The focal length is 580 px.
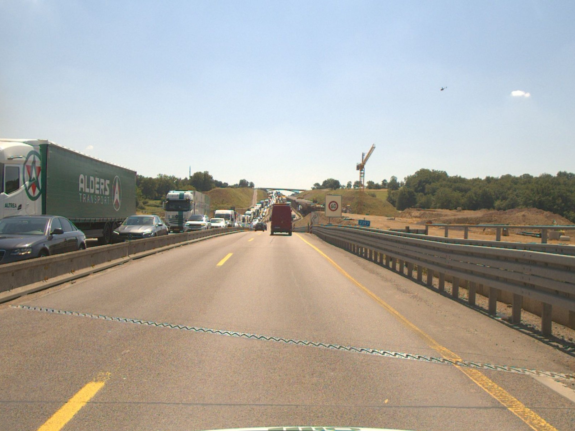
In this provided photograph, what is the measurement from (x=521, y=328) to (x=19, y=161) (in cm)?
1613

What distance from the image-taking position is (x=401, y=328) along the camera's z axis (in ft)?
26.7

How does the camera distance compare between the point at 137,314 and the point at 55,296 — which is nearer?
the point at 137,314

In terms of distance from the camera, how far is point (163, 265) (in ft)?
56.5

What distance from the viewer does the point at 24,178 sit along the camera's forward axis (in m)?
19.1

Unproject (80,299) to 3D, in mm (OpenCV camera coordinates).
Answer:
(-3702, 1431, 10350)

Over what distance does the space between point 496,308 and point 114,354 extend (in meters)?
6.74

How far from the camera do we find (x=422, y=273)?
56.4 ft

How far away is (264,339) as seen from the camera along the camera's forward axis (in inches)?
285

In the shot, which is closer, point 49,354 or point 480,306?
point 49,354

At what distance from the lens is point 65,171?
74.1 feet

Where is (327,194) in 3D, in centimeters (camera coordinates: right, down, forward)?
(300, -151, 4313)

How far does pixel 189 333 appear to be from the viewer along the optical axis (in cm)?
749

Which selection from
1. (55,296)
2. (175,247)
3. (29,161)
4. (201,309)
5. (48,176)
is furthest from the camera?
(175,247)

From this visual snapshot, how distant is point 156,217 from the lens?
27.0 meters

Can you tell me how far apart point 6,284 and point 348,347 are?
6.23 meters

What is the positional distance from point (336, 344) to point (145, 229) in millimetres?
19536

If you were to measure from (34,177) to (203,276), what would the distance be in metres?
8.78

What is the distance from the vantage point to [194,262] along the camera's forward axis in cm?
1834

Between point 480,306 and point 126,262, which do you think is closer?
point 480,306

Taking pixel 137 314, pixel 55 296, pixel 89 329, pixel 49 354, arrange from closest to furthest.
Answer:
pixel 49 354 → pixel 89 329 → pixel 137 314 → pixel 55 296

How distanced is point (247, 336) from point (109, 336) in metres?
1.73

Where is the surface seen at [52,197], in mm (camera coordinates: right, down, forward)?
(-8669, -648, 21316)
